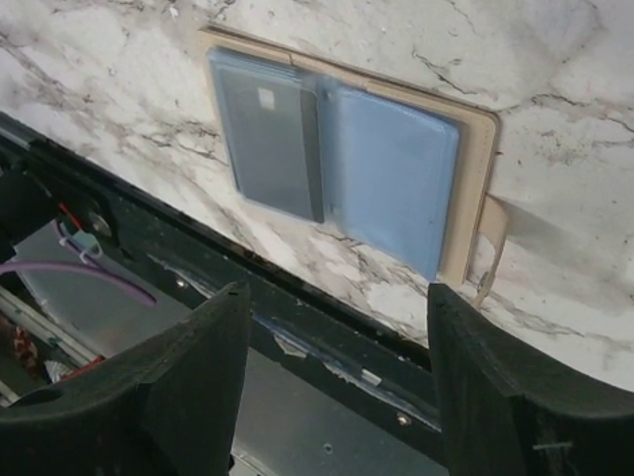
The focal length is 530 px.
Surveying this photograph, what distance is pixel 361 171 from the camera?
0.837 feet

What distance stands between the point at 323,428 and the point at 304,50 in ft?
1.377

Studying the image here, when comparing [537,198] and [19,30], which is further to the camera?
[19,30]

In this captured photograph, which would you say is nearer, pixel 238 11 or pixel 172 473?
pixel 172 473

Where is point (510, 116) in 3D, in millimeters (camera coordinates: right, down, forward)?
(75, -47, 197)

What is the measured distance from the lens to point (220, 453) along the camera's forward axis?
0.374ft

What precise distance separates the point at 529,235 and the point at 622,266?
4.0cm

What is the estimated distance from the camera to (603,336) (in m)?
0.241

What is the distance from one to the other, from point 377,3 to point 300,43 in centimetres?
4.8

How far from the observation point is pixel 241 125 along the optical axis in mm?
278

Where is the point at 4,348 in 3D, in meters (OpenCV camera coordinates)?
(-1.595, 0.568, 2.827)

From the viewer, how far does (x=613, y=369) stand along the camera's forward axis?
9.88 inches

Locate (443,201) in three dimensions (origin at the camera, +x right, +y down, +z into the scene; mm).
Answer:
(57, -17, 232)

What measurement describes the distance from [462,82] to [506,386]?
155 mm

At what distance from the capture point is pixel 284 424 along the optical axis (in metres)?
0.619

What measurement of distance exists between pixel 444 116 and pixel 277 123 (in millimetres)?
87

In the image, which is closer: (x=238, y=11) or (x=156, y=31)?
(x=238, y=11)

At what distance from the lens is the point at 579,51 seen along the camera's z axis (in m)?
0.167

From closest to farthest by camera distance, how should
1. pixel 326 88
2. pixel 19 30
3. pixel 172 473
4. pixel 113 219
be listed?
pixel 172 473
pixel 326 88
pixel 19 30
pixel 113 219

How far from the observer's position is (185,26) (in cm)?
27.9

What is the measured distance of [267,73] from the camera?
24.3cm

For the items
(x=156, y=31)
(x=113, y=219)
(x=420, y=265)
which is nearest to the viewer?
(x=420, y=265)
